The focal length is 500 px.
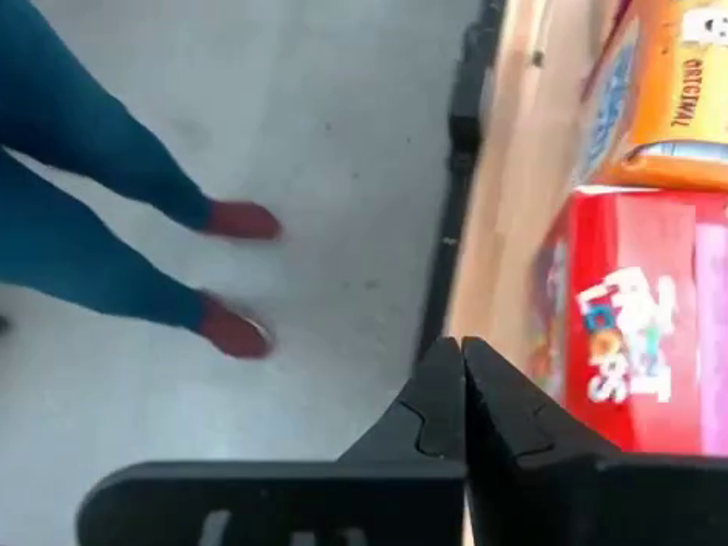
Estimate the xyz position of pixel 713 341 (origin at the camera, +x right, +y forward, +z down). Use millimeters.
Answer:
(75, 101, 15)

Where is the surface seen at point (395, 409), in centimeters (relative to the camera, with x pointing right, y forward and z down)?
(0.5, 7.2, 2.0)

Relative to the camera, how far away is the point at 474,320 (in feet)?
1.156

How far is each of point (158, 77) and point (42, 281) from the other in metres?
0.867

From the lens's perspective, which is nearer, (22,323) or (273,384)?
(273,384)

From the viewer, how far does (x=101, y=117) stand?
748 mm

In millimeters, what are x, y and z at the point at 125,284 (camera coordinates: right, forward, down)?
(-381, 835, 19)

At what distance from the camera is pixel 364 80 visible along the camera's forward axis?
1.261 m

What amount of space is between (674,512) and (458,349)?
6.5cm

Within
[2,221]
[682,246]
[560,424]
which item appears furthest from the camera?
[2,221]

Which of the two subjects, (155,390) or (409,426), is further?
(155,390)

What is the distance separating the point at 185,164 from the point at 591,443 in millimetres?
1390

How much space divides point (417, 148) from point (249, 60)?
526 mm

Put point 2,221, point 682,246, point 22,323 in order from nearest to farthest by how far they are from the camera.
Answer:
point 682,246, point 2,221, point 22,323

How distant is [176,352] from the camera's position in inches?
49.90

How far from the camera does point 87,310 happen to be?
1352 millimetres

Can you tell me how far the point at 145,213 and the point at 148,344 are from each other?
33.5 centimetres

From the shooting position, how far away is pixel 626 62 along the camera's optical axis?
140mm

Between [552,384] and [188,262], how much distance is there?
49.58 inches

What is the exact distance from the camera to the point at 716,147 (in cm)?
10.5

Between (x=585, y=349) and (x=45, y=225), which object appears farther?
(x=45, y=225)

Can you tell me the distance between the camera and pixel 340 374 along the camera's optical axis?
1.163 metres

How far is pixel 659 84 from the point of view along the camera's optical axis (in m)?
0.115
